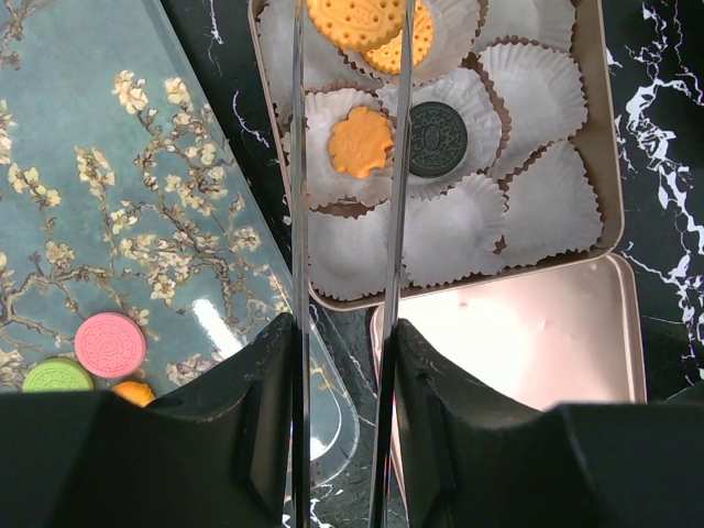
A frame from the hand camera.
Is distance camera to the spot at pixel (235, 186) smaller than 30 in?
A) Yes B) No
A

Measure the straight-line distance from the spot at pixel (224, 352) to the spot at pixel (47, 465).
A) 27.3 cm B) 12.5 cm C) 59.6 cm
A

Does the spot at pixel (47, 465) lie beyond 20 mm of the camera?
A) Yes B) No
A

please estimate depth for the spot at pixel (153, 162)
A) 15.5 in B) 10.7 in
B

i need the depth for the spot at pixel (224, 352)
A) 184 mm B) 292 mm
B

